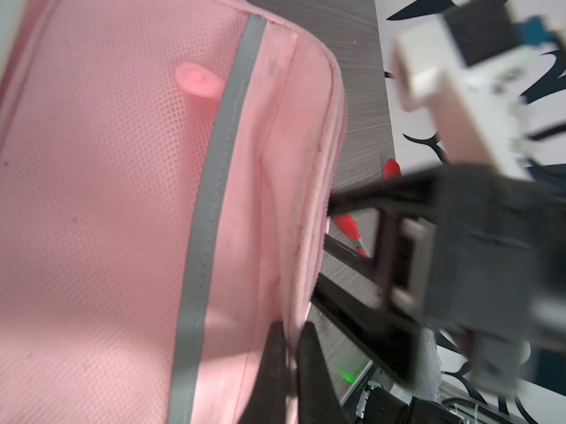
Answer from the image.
Query: Which is at less depth: point 435,73 or point 383,142?
Result: point 435,73
Query: Please compute the straight-line distance between point 517,48 and point 435,73. Measure in centimetres.
Result: 3 cm
Query: Distance between point 61,225 and point 270,329 please
Measure in centimetres.
Result: 8 cm
Query: I'd like to know the distance between point 383,142 and point 20,361. Measure in centimetres.
Result: 53 cm
Query: Estimate the distance from the camera to point 20,361. Measure in centimetres.
Result: 8 cm
Query: What's the range from the camera to point 61,225? Measure in centimetres.
Result: 8 cm
Query: Camera distance of point 517,48? Measure in centimetres.
Result: 9 cm
